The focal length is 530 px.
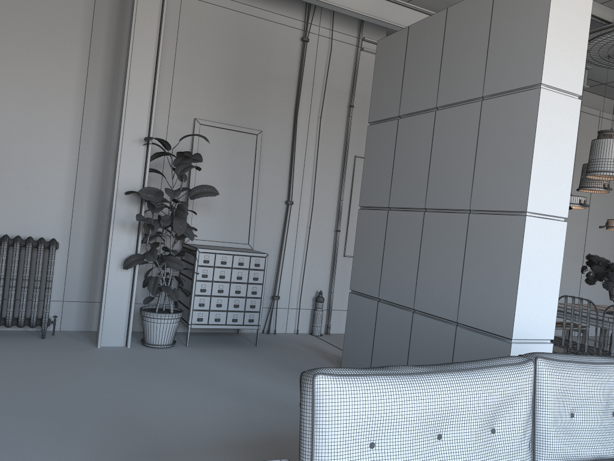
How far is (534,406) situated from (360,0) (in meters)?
5.25

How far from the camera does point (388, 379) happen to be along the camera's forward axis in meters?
1.81

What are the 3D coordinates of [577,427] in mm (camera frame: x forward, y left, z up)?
(2236, -1136, -828)

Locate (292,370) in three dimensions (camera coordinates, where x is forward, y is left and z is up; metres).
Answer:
(5.05, 0.14, -1.32)

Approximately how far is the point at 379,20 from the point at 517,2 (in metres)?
2.83

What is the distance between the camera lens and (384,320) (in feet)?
15.3

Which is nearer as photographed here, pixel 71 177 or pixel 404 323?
pixel 404 323

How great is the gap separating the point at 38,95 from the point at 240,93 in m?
2.14

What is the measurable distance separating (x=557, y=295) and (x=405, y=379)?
2173 millimetres

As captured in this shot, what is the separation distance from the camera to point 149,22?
516cm

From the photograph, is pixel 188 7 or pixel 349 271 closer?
pixel 188 7

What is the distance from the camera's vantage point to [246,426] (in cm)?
355

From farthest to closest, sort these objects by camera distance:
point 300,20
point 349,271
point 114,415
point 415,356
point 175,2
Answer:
point 349,271 > point 300,20 > point 175,2 > point 415,356 > point 114,415

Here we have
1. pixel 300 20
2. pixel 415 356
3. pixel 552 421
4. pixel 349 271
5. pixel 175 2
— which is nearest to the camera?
pixel 552 421

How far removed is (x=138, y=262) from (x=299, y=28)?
3.49 m

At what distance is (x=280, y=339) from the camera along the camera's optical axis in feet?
20.7

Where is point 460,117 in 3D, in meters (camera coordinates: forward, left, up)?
(4.03, -1.16, 0.86)

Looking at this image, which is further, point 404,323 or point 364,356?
point 364,356

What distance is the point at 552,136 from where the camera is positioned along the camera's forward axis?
3.45m

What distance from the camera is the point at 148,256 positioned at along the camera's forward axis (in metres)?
4.89

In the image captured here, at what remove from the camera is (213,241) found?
19.9 ft

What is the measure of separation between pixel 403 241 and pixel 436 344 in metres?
0.92

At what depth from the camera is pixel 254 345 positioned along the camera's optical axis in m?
5.86
